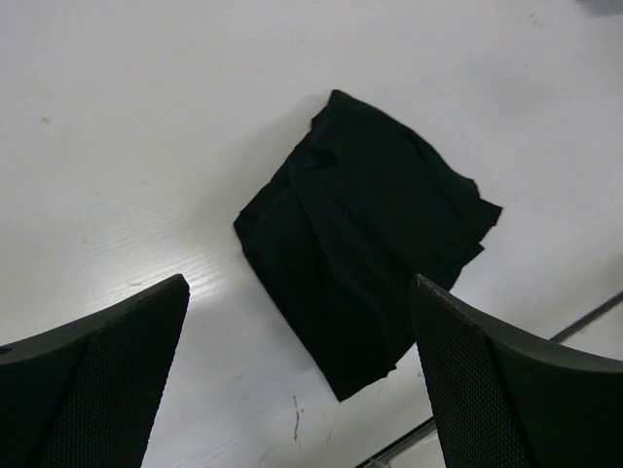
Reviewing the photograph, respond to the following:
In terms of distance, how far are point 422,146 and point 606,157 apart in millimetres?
369

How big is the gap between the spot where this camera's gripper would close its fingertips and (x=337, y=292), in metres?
0.175

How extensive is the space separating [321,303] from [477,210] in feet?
0.663

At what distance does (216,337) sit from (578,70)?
63.5cm

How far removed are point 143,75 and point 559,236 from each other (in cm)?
53.1

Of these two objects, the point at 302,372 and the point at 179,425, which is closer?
the point at 179,425

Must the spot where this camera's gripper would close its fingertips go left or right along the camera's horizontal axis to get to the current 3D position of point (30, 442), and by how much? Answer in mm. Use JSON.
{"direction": "left", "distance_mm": 44}

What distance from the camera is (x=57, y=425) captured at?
7.3 cm

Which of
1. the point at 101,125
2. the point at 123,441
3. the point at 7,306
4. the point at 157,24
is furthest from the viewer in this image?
the point at 157,24

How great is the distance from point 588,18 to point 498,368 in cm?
75.1

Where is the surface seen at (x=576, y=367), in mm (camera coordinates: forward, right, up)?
(61, 43, -21)

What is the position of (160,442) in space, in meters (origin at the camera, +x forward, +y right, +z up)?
(0.325, -0.130, -0.175)

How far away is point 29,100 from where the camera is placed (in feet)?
1.117

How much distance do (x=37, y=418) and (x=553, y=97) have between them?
2.166 ft

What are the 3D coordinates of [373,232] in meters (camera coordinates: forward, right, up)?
(0.331, 0.053, 0.004)

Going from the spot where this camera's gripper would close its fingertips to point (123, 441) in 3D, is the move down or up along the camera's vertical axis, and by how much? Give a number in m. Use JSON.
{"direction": "down", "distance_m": 0.036}

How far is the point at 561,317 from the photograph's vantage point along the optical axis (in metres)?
0.476

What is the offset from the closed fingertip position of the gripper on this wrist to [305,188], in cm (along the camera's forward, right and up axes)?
(16.6, 0.1, 5.7)

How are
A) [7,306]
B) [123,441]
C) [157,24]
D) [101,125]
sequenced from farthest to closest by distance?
[157,24] → [101,125] → [7,306] → [123,441]

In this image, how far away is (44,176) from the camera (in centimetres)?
33.4

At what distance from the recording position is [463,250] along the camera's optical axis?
1.278 feet

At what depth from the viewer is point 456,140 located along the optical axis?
47.5 cm

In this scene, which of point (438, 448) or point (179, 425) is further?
point (438, 448)

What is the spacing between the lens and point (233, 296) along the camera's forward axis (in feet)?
1.193

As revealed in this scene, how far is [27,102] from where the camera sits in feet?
1.115

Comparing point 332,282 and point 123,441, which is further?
point 332,282

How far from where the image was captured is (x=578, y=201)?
0.521m
